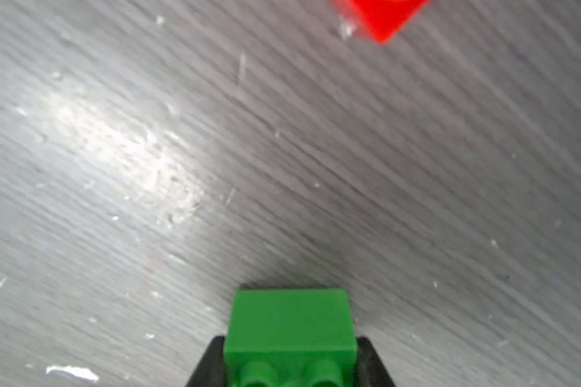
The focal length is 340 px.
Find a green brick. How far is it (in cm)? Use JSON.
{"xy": [292, 348], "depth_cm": 7.6}
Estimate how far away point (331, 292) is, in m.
0.09
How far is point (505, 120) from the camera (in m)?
0.08
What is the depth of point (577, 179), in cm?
8.6
